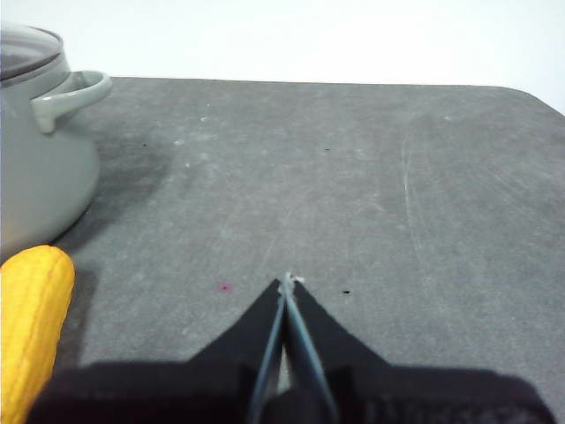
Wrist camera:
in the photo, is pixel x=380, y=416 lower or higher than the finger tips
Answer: lower
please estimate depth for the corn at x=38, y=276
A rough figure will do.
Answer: 25cm
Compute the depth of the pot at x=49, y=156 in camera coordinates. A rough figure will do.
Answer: 29cm
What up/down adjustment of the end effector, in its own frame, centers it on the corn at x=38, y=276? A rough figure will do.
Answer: 5cm down
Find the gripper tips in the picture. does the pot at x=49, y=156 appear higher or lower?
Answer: higher
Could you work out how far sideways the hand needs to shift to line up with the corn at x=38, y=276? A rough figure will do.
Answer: 15cm to the left
